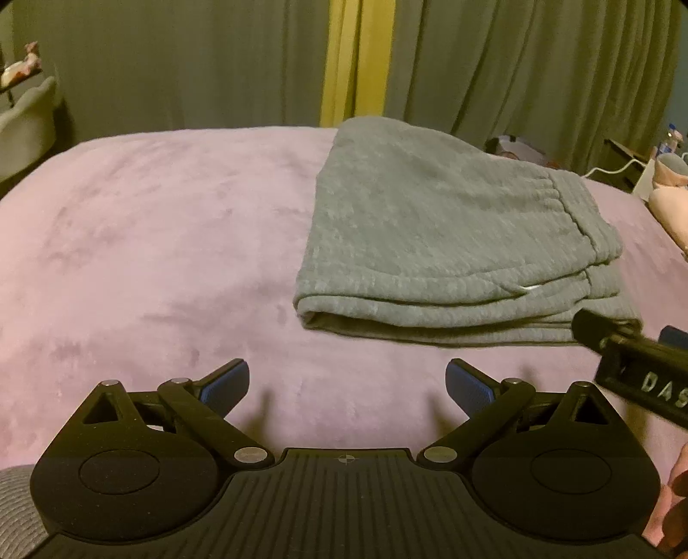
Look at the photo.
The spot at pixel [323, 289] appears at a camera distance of 211mm.
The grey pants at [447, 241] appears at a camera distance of 255mm.
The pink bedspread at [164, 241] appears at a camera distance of 318mm.
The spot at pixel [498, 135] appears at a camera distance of 1218mm.
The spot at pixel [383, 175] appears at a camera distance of 292mm.
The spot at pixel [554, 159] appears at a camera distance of 1237mm.
